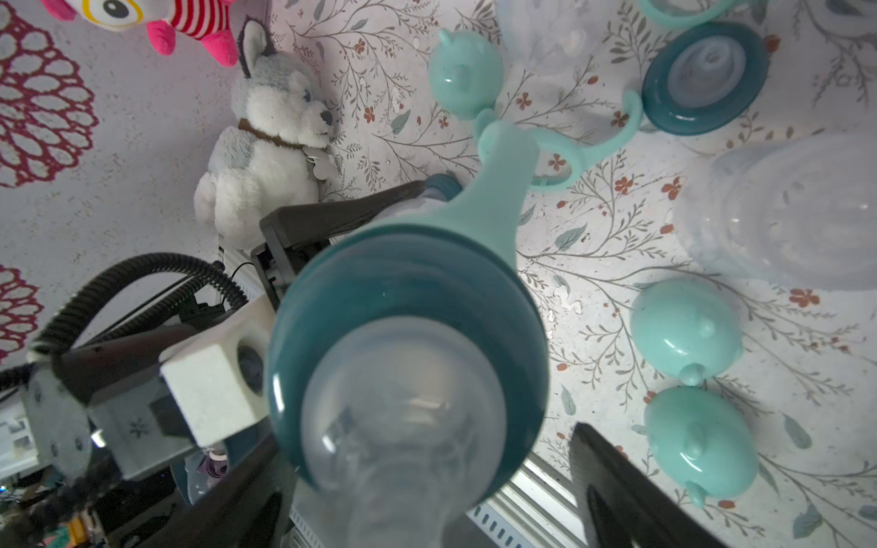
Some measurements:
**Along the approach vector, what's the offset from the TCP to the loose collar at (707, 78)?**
approx. 0.172 meters

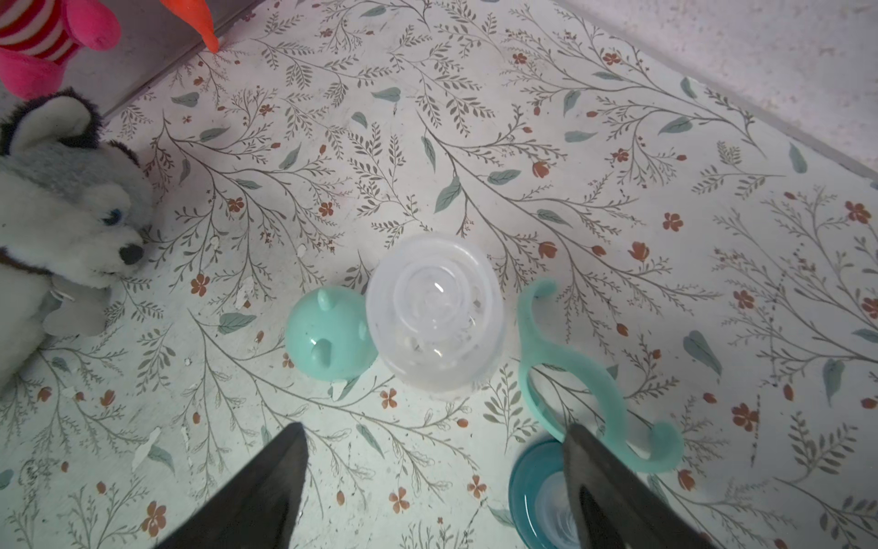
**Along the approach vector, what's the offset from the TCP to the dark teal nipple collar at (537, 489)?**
approx. 0.053 meters

